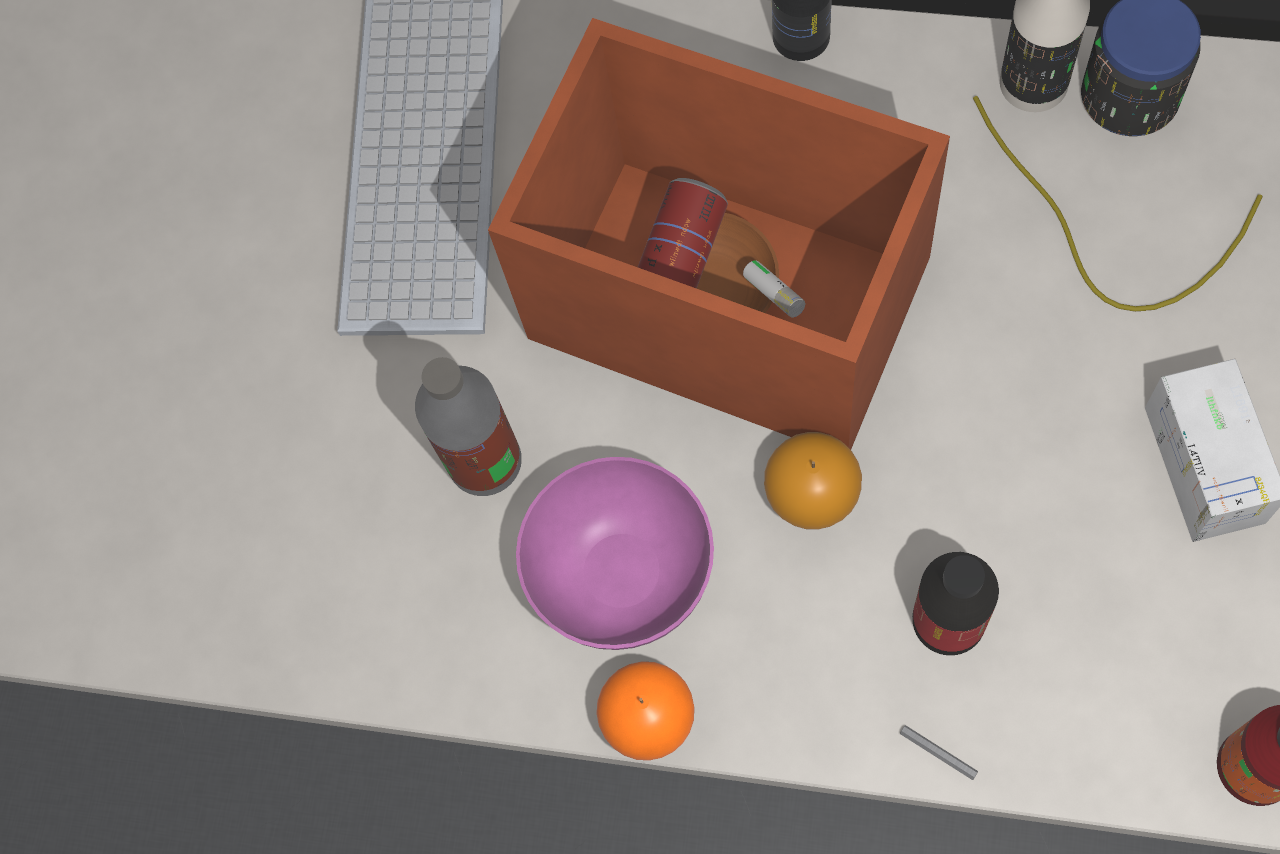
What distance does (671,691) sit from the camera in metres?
1.406

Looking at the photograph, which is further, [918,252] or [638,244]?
[638,244]

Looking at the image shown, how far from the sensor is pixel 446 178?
162.7 cm

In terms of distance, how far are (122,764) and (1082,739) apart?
3.867 feet

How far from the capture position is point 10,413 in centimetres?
160.3

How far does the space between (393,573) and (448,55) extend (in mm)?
494

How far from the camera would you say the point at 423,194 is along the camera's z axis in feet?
5.328

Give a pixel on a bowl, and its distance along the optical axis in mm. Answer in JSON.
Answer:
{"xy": [615, 553], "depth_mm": 1510}

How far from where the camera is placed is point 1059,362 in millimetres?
1539

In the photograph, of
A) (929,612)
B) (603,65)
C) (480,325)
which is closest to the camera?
(929,612)

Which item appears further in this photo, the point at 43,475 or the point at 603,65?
the point at 43,475

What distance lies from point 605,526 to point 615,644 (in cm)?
11.5

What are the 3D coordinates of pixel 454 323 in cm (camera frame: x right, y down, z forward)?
(-16.3, -9.1, 158.2)

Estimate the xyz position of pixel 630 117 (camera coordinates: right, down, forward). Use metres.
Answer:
(-0.008, -0.265, 1.541)

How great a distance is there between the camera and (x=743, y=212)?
160.7cm

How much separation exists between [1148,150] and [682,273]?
443 millimetres

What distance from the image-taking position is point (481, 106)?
1.649 m

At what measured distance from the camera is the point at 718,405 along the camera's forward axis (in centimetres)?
153.8
